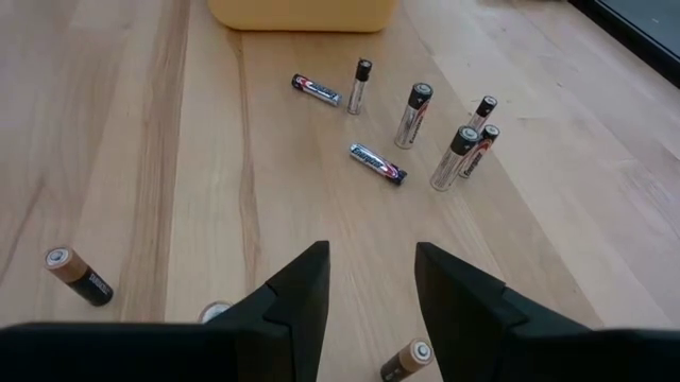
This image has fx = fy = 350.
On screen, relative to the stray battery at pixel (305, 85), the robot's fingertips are lower.
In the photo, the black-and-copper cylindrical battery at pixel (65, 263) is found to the left of the gripper.
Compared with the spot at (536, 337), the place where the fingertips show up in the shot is higher.
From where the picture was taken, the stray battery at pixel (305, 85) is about 10.8 in away.
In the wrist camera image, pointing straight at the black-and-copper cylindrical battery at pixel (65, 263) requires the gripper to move down.
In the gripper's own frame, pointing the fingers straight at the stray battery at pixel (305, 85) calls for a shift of 1.6 in to the left and 1.6 in up.
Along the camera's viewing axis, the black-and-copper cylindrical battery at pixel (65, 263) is 5.1 in out.
